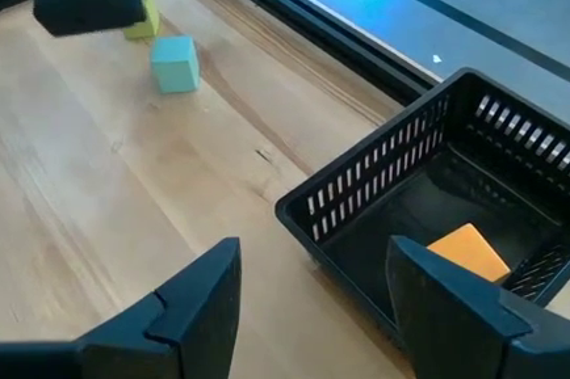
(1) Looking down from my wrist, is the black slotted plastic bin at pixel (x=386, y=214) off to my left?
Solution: No.
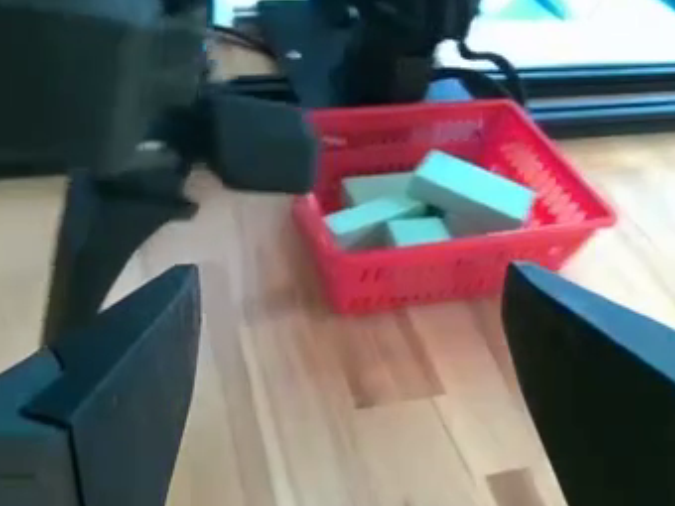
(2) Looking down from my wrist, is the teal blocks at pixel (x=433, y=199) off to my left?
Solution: No.
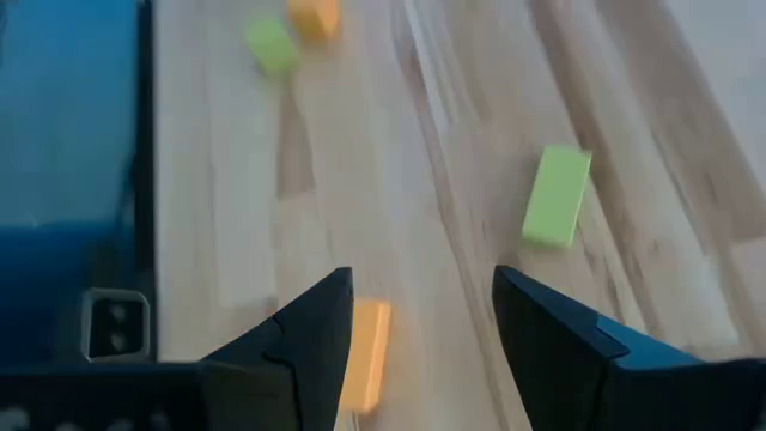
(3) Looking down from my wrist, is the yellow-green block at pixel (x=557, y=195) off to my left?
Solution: No.
